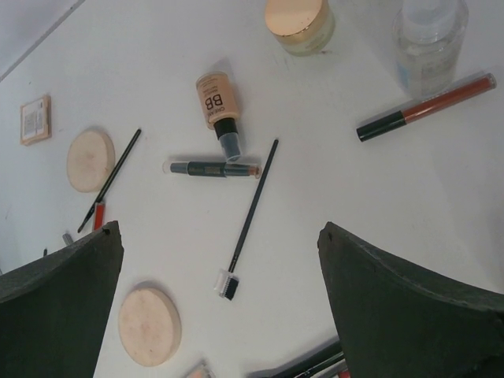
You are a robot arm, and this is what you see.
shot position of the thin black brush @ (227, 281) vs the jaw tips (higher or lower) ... lower
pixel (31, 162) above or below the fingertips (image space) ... above
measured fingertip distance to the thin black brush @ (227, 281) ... 227 millimeters
